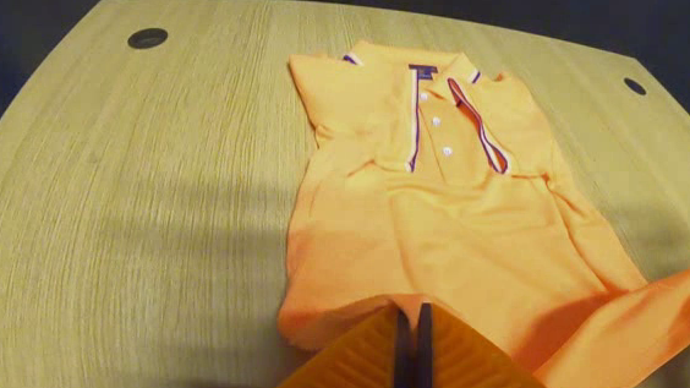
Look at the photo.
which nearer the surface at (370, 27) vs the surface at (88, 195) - The surface at (88, 195).
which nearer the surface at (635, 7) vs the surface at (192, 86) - The surface at (192, 86).
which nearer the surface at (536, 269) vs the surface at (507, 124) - The surface at (536, 269).
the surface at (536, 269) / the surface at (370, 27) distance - 465mm.
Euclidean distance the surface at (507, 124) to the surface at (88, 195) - 457mm.
